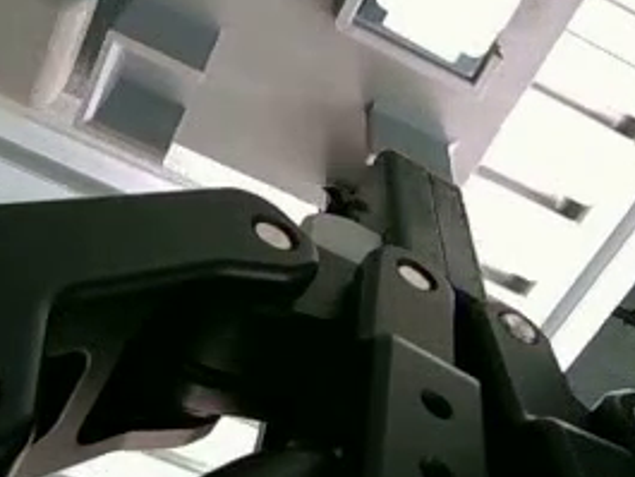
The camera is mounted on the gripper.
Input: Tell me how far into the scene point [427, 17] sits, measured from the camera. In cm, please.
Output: I'd estimate 32.1 cm.
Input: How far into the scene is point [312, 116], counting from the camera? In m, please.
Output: Around 0.357 m.
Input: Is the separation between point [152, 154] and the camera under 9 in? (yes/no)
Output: no
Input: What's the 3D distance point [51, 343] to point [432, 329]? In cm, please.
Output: Roughly 4.4 cm in a straight line.
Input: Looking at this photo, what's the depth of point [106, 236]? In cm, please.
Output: 10.0 cm or so.
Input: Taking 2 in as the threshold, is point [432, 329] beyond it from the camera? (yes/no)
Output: yes
